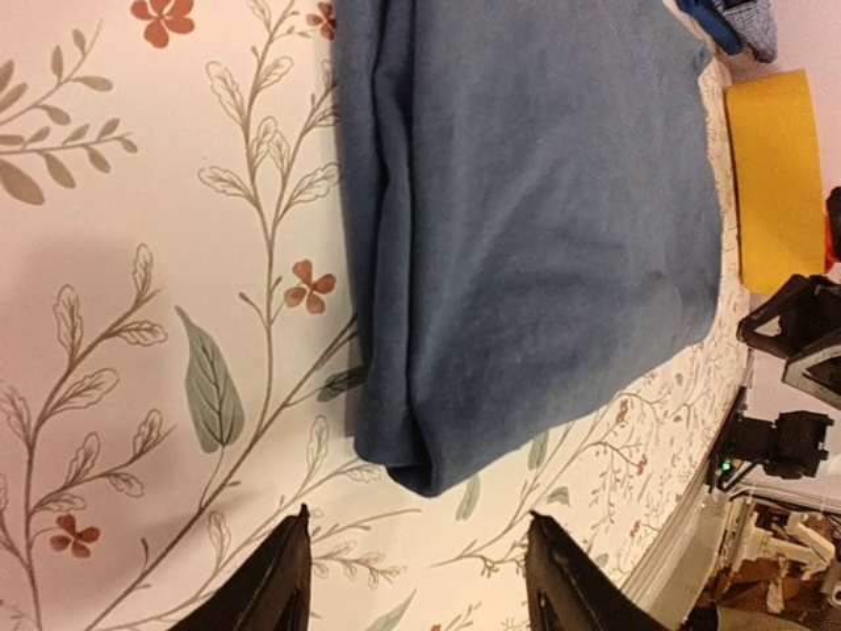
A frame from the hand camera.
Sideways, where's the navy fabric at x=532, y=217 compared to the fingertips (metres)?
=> 0.039 m to the right
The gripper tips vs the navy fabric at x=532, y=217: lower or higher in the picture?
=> lower
